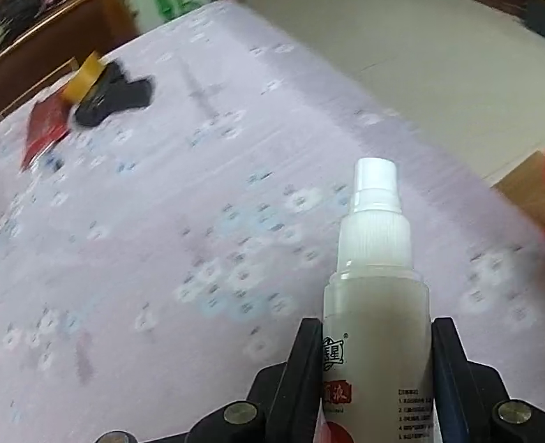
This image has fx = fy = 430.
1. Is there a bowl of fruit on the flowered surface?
No, there isn't one.
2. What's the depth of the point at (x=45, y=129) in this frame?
51.9 centimetres
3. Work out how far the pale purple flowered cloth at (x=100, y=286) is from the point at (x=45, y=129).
30.4 centimetres
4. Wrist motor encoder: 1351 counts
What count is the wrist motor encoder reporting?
The wrist motor encoder reports 1351 counts.
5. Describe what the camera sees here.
A white bottle with a pointed cap sits between two black gripper fingers, above a pale purple surface patterned with white and blue flowers. In the blurry background at the upper left are red, yellow and black items. A plain greyish area shows at the upper right.
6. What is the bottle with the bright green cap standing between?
The bottle's cap is white, not green; it's between the black gripper fingers.
